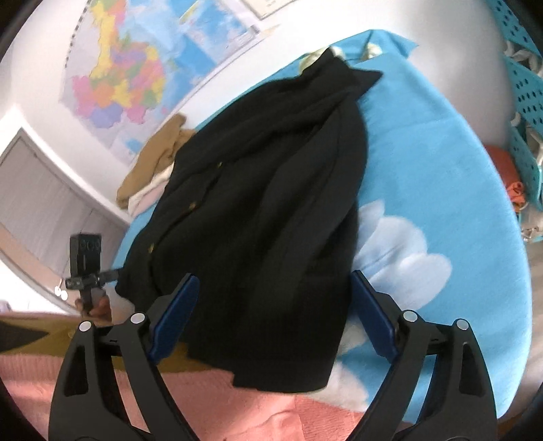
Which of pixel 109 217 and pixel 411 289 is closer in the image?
pixel 411 289

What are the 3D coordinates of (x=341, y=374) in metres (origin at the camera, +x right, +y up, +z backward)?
(0.038, -0.086, -0.087)

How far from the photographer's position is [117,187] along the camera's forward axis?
1099 millimetres

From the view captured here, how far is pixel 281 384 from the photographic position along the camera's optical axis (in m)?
0.096

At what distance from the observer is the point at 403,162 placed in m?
0.133

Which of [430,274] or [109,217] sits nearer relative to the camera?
[430,274]

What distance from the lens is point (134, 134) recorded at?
0.690 meters

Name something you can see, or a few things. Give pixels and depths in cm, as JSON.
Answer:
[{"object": "map", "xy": [136, 68], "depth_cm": 43.0}]

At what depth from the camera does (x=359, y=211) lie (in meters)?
0.140

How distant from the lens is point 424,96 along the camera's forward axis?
14.8cm

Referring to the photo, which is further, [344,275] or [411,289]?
[344,275]

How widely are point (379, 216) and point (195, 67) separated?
1.941 feet

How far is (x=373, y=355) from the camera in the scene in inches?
3.29

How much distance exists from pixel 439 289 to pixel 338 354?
66 mm

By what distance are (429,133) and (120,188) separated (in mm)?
823

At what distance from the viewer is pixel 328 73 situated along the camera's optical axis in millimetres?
200

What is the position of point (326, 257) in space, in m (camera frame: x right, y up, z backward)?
(0.033, -0.024, -0.123)

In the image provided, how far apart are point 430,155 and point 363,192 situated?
0.208 ft
